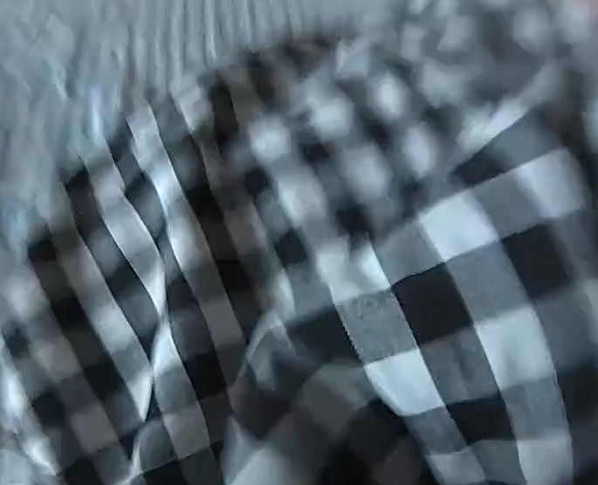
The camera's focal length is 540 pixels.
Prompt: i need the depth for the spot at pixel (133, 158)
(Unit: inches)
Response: 7.7in

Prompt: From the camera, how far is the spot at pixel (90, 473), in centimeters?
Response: 13.8cm

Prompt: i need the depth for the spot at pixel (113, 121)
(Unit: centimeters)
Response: 21.4cm

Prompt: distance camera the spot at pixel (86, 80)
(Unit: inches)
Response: 8.9in

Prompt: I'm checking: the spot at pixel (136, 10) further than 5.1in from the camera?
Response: yes

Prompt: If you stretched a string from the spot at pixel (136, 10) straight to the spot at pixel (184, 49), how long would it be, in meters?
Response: 0.045m

